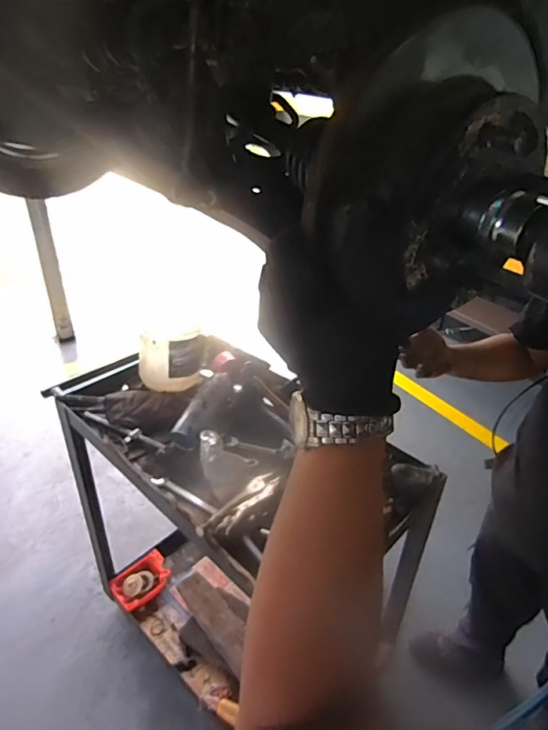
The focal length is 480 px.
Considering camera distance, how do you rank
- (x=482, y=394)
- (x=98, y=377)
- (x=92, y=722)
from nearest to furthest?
(x=98, y=377) → (x=92, y=722) → (x=482, y=394)

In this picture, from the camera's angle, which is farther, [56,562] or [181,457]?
[56,562]

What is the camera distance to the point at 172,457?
1.06 metres

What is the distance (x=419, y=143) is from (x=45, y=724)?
5.721 ft

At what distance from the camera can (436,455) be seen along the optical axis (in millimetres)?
2490

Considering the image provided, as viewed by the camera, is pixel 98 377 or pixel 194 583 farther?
pixel 194 583

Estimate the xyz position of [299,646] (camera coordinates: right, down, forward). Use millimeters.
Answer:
(18, 191, 328)

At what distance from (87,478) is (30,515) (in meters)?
0.78

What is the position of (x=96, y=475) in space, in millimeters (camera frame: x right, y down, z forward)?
(-668, 418, 1853)

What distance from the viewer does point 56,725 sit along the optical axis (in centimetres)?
136.9

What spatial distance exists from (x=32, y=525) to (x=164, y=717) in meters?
0.87

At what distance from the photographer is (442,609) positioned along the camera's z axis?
2187 millimetres

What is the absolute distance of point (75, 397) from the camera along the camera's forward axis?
3.855 ft

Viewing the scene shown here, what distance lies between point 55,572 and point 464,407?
2.00 m

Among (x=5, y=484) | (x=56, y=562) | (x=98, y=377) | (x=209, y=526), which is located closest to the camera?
(x=209, y=526)

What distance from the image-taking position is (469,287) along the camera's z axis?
12.98 inches

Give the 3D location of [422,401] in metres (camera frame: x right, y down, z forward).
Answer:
(0.797, 0.196, 2.540)

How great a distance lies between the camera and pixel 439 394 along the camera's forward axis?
2.56 m

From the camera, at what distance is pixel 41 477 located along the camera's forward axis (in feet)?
6.73

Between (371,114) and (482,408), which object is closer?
(371,114)

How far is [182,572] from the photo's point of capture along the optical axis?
1651mm

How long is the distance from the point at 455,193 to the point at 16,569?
6.338 ft
